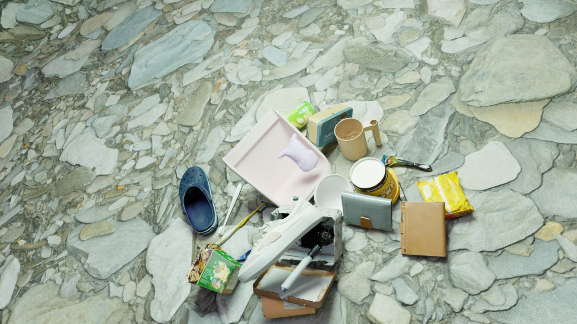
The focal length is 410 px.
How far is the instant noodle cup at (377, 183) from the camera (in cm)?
109.1
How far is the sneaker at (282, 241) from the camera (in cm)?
95.9
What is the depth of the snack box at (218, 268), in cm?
109.2
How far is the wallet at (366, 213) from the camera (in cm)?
106.0
